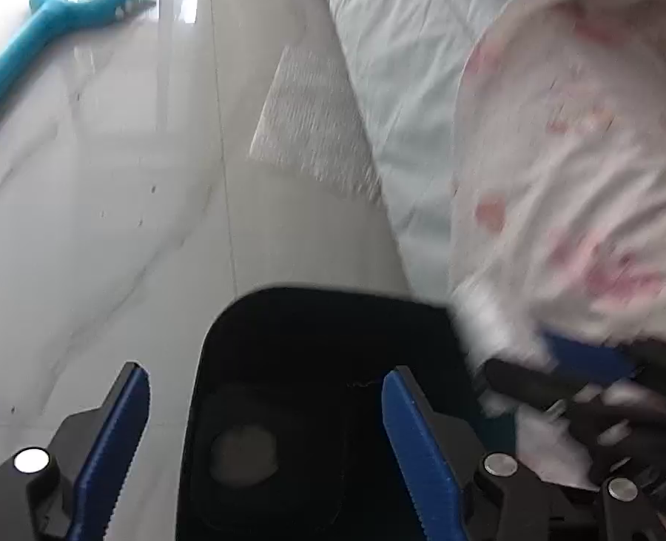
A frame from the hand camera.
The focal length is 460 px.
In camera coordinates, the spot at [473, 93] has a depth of 31.9 cm.
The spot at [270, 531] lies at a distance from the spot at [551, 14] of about 55.4 cm.
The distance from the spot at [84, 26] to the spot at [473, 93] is 69.6 cm.
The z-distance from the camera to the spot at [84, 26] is 63.6 cm.
